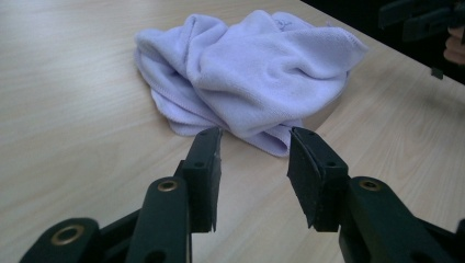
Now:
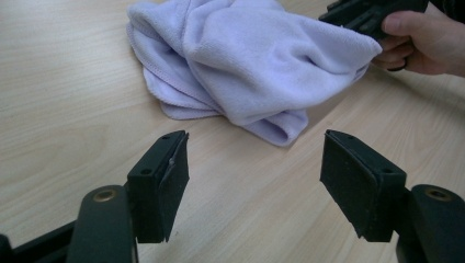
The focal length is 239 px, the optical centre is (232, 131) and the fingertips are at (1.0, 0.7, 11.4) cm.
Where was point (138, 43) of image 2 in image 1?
[146, 67]
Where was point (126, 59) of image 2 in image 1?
[134, 81]
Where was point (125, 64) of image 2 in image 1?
[133, 85]
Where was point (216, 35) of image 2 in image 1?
[212, 67]
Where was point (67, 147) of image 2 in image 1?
[83, 164]
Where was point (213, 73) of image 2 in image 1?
[215, 94]
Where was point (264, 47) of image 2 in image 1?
[257, 68]
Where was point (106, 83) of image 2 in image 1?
[117, 104]
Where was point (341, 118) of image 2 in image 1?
[335, 129]
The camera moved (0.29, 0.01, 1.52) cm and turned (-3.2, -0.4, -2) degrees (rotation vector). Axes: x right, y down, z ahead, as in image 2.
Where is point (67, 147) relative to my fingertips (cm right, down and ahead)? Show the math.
Match in image 1: (83, 164)
Lens distortion: small
Without the rotation = (83, 164) rotated by (3.2, 0.4, 2) degrees = (85, 145)
Disparity in x = 85 − 67 = 18 px
Pixels from centre = 85 − 232 = -147 px
Depth = (focal length × move right − pixels from centre × move ahead) / disparity = (239 × 0.29 − (-147) × 1.52) / 18 = (69.31 − (-223.44)) / 18 = 292.75 / 18 = 16.3 cm
Right of the camera = (x − centre x) × depth / focal length = (67 − 232) × 16.3 / 239 = -11.3 cm
Down from the camera = (y − centre y) × depth / focal length = (147 − 131) × 16.3 / 239 = 1.1 cm
Offset = (right, down, depth) − fingertips = (-11.3, 1.1, 16.3) − (1.0, 0.7, 11.4) = (-12.3, 0.4, 4.9) cm
Between the fingers? no
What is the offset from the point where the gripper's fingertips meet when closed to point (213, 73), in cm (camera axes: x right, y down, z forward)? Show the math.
Match in image 1: (215, 94)
Lens distortion: small
Without the rotation = (215, 94) rotated by (3.2, 0.4, 2) degrees = (218, 80)
Disparity in y = 80 − 73 = 7 px, too small to triangulate
Depth ≈ 17.9 cm
Right of the camera = (x − centre x) × depth / focal length = (213 − 232) × 17.9 / 239 = -1.4 cm
Down from the camera = (y − centre y) × depth / focal length = (73 − 131) × 17.9 / 239 = -4.3 cm
Offset = (right, down, depth) − fingertips = (-1.4, -4.3, 17.9) − (1.0, 0.7, 11.4) = (-2.4, -5.0, 6.5) cm
Between the fingers? no
